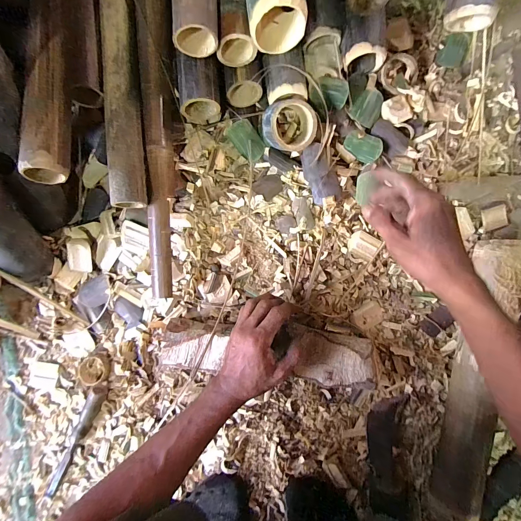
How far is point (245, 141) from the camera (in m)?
0.48
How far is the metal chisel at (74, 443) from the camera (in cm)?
51.6
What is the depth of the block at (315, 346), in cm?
46.1
